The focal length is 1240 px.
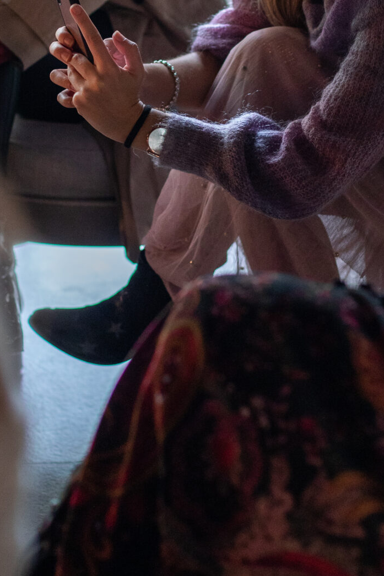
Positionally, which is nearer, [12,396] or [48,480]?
[12,396]

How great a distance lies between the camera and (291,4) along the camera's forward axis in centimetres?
170

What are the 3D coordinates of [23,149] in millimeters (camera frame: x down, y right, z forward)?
(-230, -280, 2051)

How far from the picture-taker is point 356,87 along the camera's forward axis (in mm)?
1450

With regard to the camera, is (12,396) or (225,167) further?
(225,167)

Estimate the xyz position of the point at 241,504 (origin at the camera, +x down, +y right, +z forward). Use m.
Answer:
(0.16, 0.04, 0.97)

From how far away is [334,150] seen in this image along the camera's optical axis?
4.83ft

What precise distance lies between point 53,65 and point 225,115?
49cm

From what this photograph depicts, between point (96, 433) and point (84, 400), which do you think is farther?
point (84, 400)

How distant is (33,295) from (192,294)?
1.56 m

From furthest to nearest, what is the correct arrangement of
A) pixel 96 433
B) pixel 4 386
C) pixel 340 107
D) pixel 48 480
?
pixel 48 480 → pixel 340 107 → pixel 96 433 → pixel 4 386

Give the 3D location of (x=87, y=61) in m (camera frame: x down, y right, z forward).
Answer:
(-0.30, -0.14, 1.61)

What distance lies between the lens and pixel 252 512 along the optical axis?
0.97m

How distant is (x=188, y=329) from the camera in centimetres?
98

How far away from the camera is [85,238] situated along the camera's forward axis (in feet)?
6.91

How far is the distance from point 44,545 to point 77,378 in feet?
3.66

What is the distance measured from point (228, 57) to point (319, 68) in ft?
0.58

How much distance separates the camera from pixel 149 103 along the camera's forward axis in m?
1.84

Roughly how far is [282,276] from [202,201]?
2.54 feet

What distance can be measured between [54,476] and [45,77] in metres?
0.66

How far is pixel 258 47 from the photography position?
1.66m

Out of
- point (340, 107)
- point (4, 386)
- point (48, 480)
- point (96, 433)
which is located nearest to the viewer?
point (4, 386)

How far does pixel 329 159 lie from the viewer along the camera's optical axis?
4.85ft
